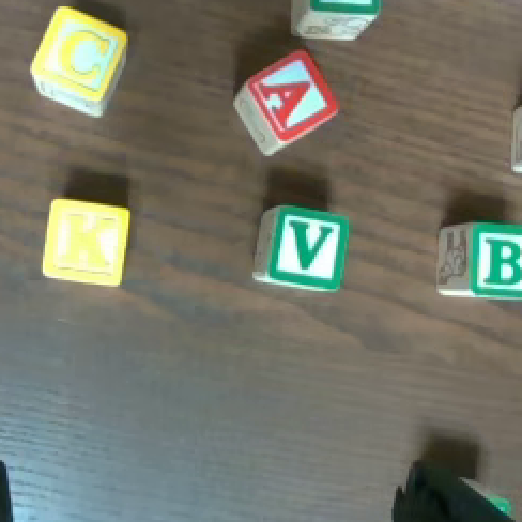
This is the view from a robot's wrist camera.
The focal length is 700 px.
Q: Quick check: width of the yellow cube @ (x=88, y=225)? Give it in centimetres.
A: 2.9 centimetres.
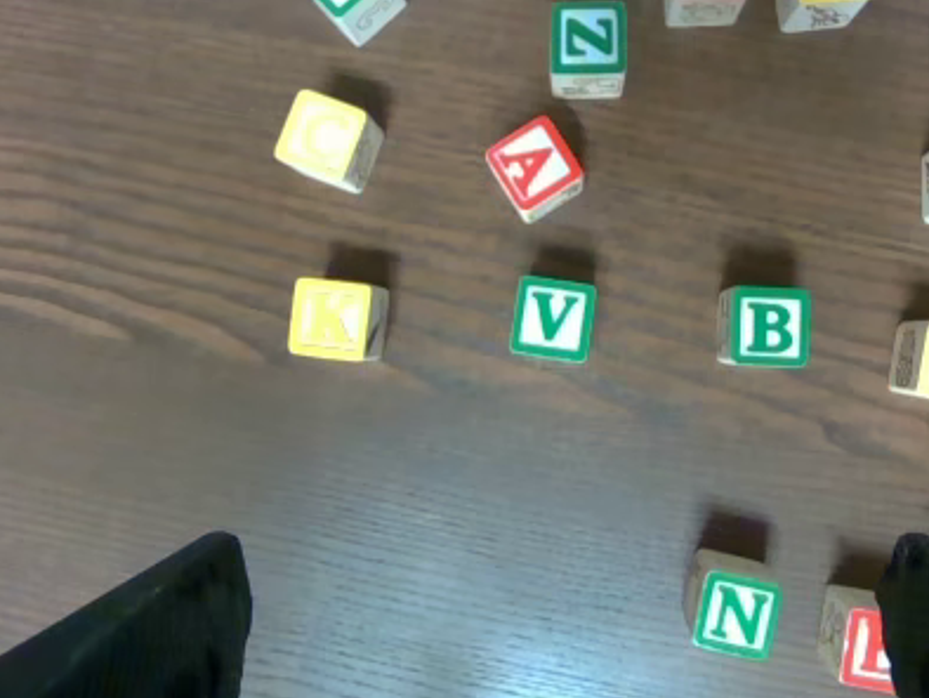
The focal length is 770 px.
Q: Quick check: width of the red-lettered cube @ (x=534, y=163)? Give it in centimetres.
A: 3.0 centimetres.
